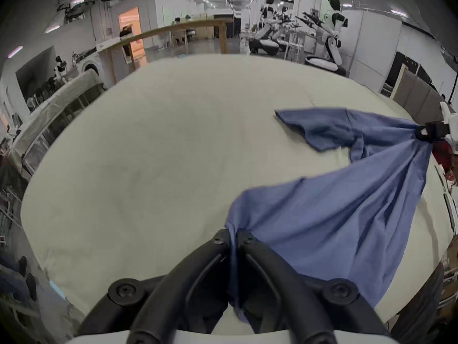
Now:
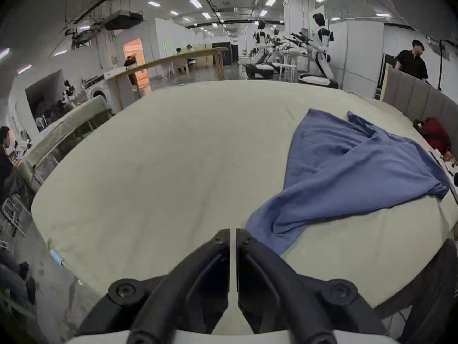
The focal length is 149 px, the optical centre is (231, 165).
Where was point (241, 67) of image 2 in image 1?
[243, 41]
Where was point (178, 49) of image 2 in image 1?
[177, 19]
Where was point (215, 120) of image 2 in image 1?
[224, 109]
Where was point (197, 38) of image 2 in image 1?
[198, 9]
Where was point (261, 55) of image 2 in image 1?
[266, 30]
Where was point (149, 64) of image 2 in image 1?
[145, 34]
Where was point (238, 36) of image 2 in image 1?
[241, 9]
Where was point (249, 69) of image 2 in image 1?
[253, 44]
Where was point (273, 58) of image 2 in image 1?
[278, 35]
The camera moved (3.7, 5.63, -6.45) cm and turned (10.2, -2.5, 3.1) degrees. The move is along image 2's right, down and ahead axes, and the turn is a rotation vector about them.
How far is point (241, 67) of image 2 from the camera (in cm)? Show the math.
Match in image 1: (243, 41)
Lens distortion: too large to triangulate
Estimated depth ~ 334.2 cm
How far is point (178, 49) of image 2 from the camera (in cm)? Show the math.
Match in image 1: (177, 19)
Lens distortion: too large to triangulate
Estimated depth ~ 452.7 cm
